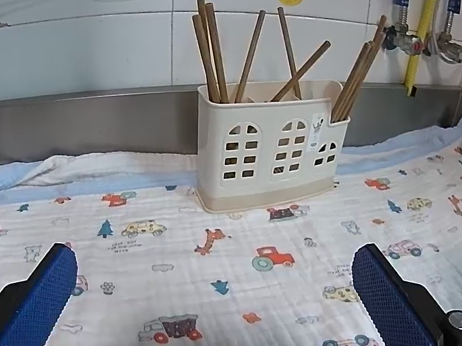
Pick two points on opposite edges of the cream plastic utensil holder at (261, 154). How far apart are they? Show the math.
Physical size ~ 15.5 cm
Edges: (270, 82), (274, 204)
Size in the image = sqrt((274 - 270)**2 + (204 - 82)**2) = 122 px
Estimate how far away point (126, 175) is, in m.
0.47
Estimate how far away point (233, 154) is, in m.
0.38
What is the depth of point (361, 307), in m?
0.28
